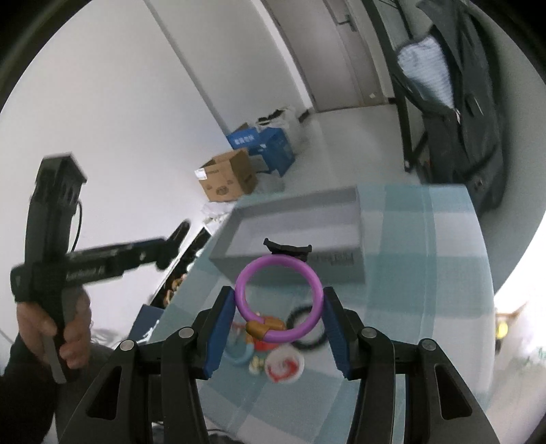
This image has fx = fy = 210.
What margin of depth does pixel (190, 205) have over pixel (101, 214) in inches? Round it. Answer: 16
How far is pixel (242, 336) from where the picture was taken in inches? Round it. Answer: 9
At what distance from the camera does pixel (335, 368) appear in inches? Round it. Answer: 6
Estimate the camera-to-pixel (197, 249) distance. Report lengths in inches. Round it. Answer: 44
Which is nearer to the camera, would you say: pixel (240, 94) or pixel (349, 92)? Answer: pixel (240, 94)
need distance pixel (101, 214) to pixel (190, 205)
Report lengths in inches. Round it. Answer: 20
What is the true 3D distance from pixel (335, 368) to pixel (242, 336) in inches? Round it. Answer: 4
